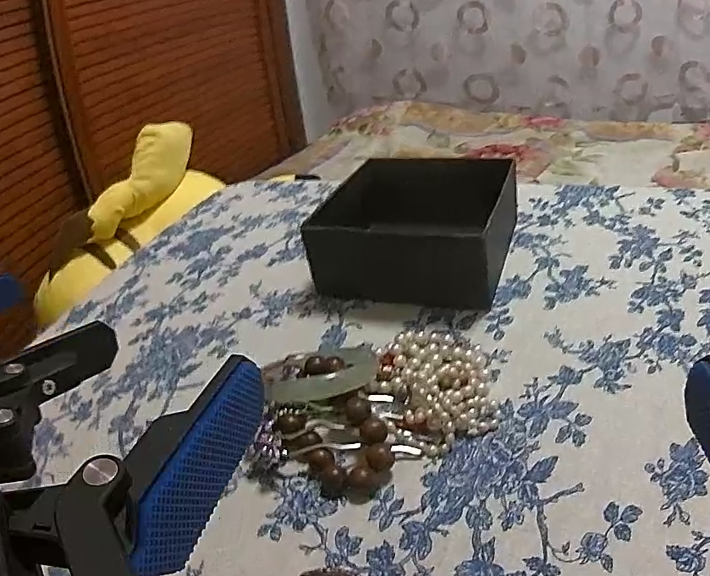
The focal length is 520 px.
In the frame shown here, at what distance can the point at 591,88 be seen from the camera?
6.241 feet

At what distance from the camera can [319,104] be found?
245.7 centimetres

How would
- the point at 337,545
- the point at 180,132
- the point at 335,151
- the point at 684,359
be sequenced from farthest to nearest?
the point at 335,151 > the point at 180,132 > the point at 684,359 > the point at 337,545

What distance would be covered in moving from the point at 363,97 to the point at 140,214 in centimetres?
181.6

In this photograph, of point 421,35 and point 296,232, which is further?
point 421,35

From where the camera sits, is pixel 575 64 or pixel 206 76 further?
pixel 575 64

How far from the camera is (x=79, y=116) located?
875 mm

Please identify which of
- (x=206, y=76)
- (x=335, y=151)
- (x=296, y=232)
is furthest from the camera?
(x=335, y=151)

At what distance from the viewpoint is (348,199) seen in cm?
40.7

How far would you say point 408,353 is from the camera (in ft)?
0.98

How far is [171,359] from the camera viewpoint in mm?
352

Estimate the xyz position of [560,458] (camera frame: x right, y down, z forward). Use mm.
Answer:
(92, 83, 224)

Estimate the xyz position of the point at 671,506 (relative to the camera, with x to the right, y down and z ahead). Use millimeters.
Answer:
(130, 102, 184)

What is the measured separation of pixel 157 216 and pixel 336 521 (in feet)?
2.19

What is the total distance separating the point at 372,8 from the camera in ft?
6.88

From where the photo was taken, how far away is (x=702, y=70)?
163.0cm

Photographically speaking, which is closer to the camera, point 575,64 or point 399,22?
point 575,64

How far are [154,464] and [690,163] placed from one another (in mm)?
1302

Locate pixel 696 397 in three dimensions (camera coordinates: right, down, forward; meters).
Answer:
(0.071, 0.026, 0.092)

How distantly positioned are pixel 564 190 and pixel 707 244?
151mm

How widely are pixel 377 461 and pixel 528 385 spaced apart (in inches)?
3.70

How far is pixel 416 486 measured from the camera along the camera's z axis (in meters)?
0.23

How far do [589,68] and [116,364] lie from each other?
6.931ft
